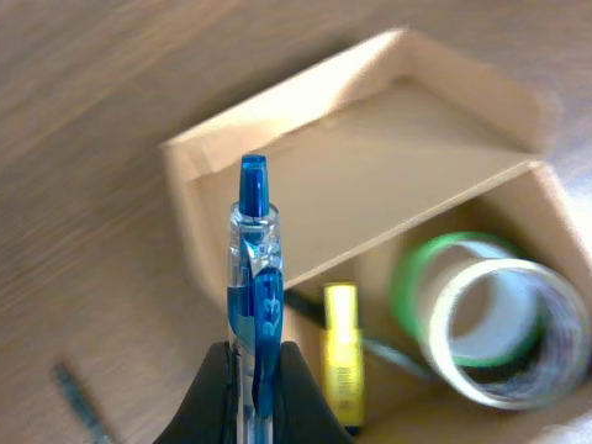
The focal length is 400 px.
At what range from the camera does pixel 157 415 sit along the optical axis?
31.4 cm

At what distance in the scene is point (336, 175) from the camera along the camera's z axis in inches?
10.78

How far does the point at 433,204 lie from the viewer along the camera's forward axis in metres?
0.234

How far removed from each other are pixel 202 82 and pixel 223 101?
0.084ft

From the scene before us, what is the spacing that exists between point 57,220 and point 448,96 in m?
0.323

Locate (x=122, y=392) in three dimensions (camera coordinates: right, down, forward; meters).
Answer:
(-0.142, 0.140, 0.314)

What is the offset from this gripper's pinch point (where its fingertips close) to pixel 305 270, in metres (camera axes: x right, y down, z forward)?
(0.014, -0.007, 0.131)

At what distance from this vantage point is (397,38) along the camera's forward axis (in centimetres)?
30.6

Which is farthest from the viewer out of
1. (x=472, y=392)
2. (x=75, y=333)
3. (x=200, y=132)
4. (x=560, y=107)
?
(x=560, y=107)

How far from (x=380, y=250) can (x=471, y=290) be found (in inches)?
3.03

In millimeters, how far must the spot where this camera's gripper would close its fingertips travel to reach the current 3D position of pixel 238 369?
11

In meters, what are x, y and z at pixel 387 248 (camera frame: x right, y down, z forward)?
(0.072, 0.021, 0.326)

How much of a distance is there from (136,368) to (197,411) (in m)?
0.294

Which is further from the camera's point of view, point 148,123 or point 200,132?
point 148,123

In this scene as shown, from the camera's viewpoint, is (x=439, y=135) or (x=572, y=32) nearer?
(x=439, y=135)

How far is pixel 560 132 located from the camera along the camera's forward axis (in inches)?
13.35

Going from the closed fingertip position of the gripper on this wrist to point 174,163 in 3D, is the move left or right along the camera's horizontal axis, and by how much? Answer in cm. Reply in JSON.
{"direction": "left", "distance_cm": 8.3}

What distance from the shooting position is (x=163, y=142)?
33.1cm

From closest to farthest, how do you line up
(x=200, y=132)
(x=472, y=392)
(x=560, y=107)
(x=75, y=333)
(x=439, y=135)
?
(x=472, y=392), (x=439, y=135), (x=200, y=132), (x=75, y=333), (x=560, y=107)

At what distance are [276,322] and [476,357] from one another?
0.788 feet

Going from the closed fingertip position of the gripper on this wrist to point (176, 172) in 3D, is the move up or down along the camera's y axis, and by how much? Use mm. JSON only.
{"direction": "up", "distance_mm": 72}

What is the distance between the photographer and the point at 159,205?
32.7cm

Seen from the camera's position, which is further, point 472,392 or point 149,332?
point 149,332

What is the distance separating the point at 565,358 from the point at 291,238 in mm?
182

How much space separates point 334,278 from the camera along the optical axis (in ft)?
1.061

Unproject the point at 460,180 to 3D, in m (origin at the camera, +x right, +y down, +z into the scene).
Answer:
(0.094, -0.024, 0.240)

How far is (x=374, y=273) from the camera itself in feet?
1.067
